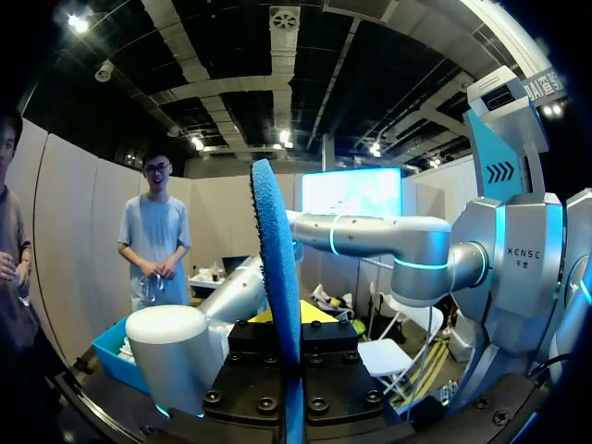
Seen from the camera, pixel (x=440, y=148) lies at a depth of 4.6 m.
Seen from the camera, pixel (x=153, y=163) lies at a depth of 0.8 m.
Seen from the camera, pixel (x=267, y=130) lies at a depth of 5.5 m.
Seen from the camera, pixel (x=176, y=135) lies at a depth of 5.0 m.
